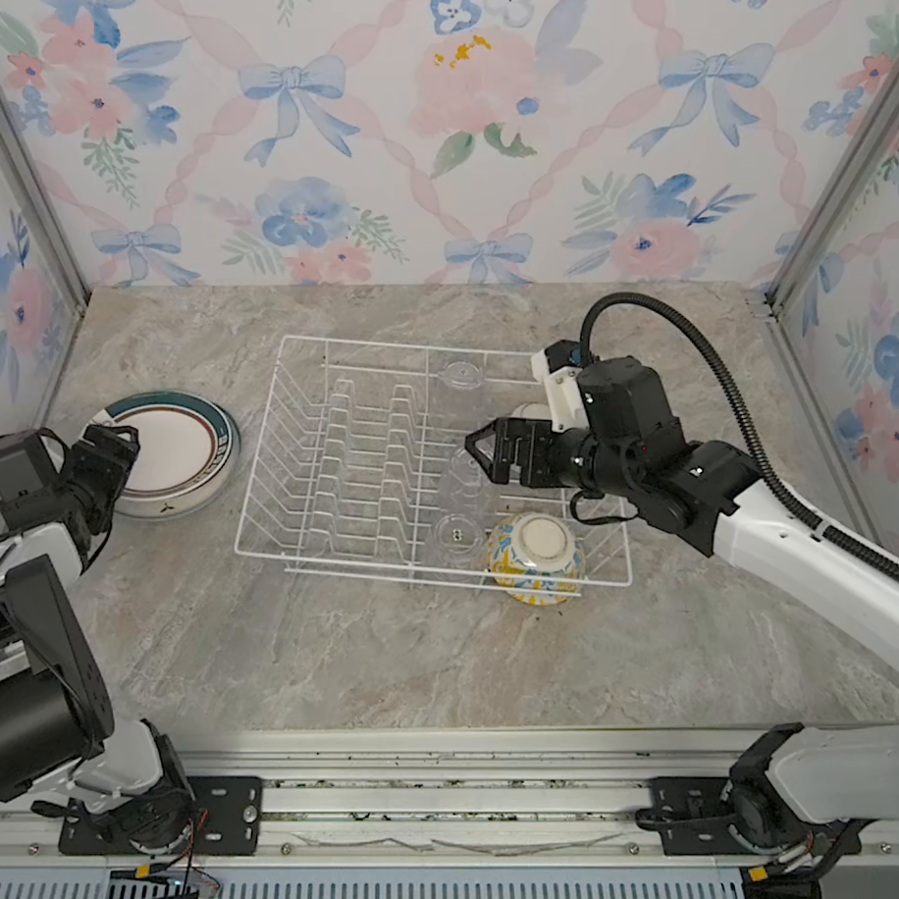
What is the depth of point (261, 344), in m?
1.17
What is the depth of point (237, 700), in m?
0.83
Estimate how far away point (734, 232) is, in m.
1.16
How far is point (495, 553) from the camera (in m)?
0.89
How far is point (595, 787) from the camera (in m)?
0.78
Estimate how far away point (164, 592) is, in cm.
90.8
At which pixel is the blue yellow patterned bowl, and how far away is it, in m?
(537, 557), 0.859 m
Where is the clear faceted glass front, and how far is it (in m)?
(457, 537), 0.837 m
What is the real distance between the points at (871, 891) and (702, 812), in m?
0.17
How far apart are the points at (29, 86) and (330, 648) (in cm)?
82.1
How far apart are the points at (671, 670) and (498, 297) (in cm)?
61.8
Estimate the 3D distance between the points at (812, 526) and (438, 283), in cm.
79.8
